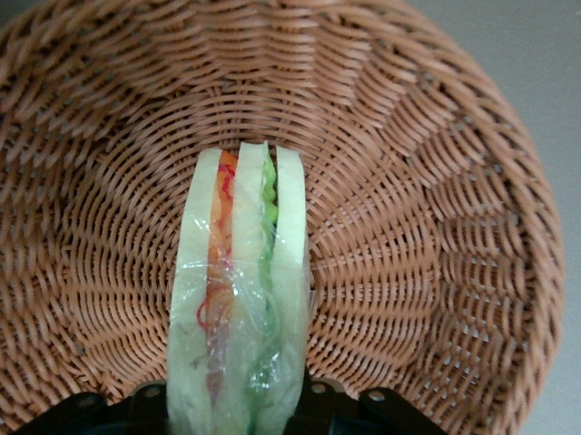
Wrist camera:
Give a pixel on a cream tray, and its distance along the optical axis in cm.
I'd need a view that shows the cream tray, and this one doesn't.
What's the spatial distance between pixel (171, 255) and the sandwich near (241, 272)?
8.1cm
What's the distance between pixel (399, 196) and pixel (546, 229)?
6.5cm
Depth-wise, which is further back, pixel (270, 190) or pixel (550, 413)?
pixel (550, 413)
